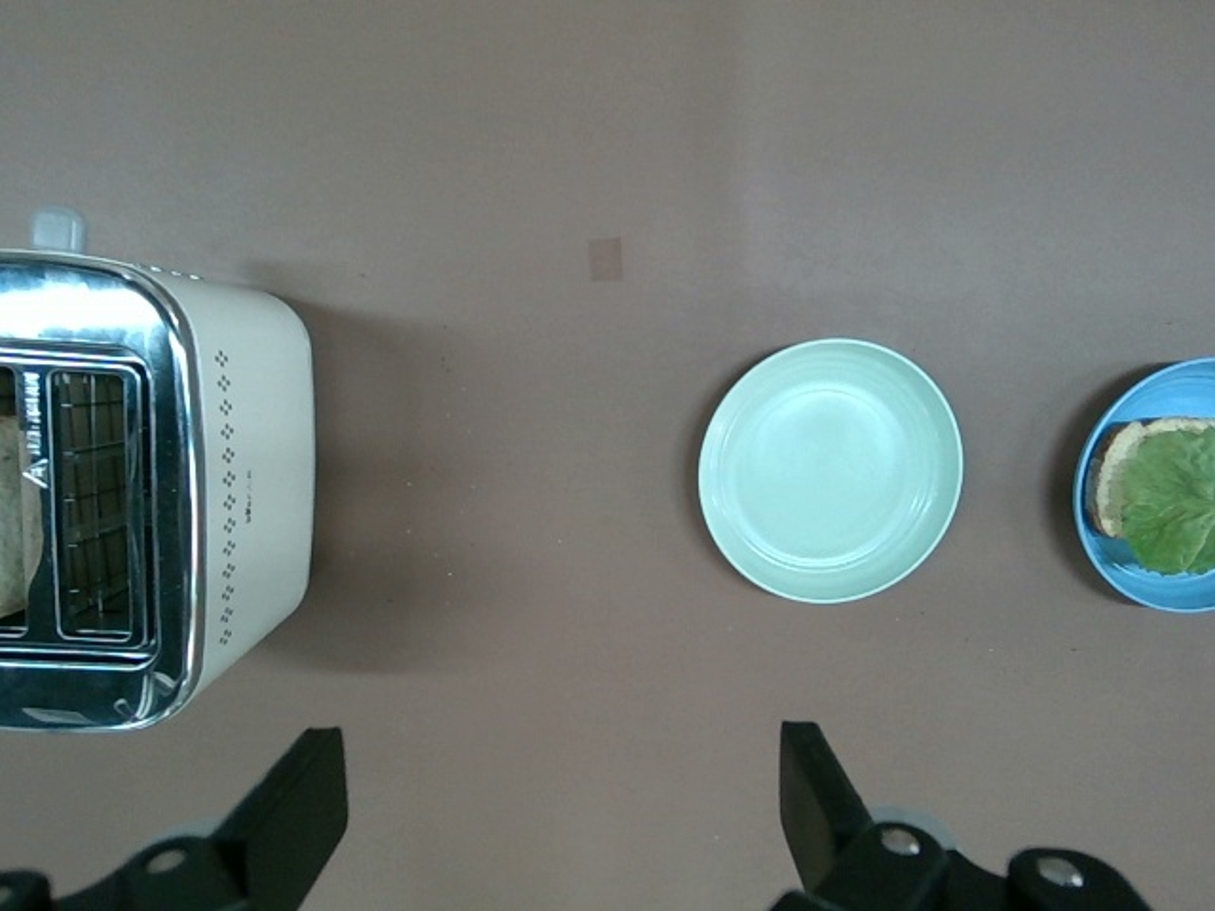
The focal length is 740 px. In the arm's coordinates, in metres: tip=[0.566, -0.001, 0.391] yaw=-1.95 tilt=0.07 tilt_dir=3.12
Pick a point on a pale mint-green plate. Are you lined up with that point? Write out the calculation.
Pale mint-green plate: pixel (832, 445)
Where the gripper would land: (586, 464)
Gap right in the picture ~ 0.186 m
Gap up in the picture ~ 0.012 m
Picture right, in the arm's axes = (cos(yaw), sin(yaw)) = (cos(-1.95), sin(-1.95)) = (-0.370, -0.929)
Picture up, in the arm's axes = (-sin(yaw), cos(yaw)) = (0.929, -0.370)
Move = gap right * picture right + gap up * picture up = 0.186 * (-0.370, -0.929) + 0.012 * (0.929, -0.370) = (-0.058, -0.177) m
Target = tip + move = (0.566, -0.001) + (-0.058, -0.177) = (0.508, -0.178) m
Distance to move = sqrt((-0.058)**2 + (-0.177)**2) = 0.186 m
Lined up (within 0.02 m)? 0.186 >= 0.02, so no
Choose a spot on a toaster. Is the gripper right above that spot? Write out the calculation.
Toaster: pixel (158, 437)
Where the gripper would land: (586, 464)
Gap right in the picture ~ -0.211 m
Gap up in the picture ~ 0.046 m
Picture right, in the arm's axes = (cos(yaw), sin(yaw)) = (cos(-1.95), sin(-1.95)) = (-0.370, -0.929)
Picture up, in the arm's axes = (-sin(yaw), cos(yaw)) = (0.929, -0.370)
Move = gap right * picture right + gap up * picture up = -0.211 * (-0.370, -0.929) + 0.046 * (0.929, -0.370) = (0.121, 0.179) m
Target = tip + move = (0.566, -0.001) + (0.121, 0.179) = (0.687, 0.178) m
Distance to move = sqrt(0.121**2 + 0.179**2) = 0.216 m
Lined up (within 0.02 m)? 0.216 >= 0.02, so no
